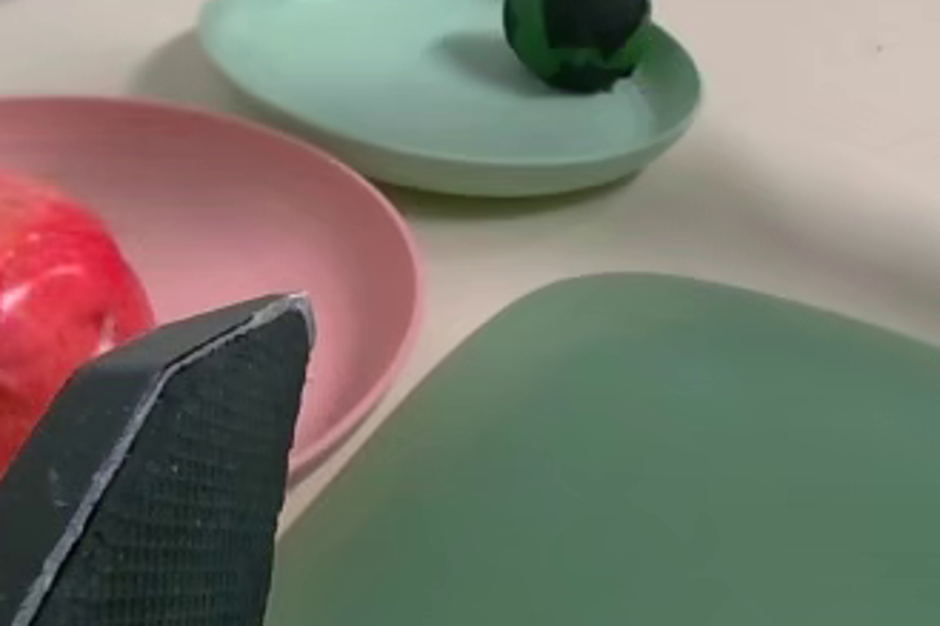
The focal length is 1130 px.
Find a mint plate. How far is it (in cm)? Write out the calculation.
Pixel: (375, 90)
Edges: (201, 43), (699, 108)
Apparent size = sqrt((699 - 201)**2 + (108 - 43)**2) = 502 px
True size ~ 19.1 cm
Depth = focal length * true size / apparent size = 1130 * 19.1 / 502 = 43.0 cm
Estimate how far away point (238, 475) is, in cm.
8.5
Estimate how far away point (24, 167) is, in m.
0.359
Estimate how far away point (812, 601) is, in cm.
25.6
